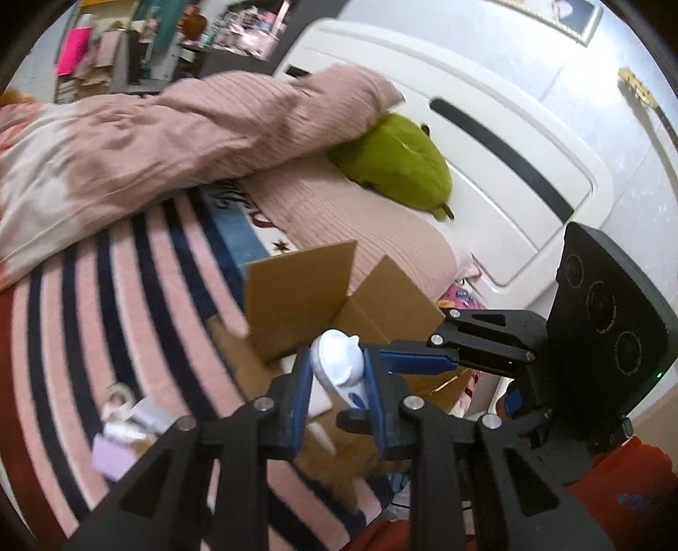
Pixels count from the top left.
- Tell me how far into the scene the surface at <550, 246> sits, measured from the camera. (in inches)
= 19.8
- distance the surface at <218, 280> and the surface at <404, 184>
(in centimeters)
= 45.7
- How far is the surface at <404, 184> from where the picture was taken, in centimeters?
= 56.5
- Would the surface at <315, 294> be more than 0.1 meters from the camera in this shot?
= yes
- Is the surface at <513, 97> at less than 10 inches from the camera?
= no
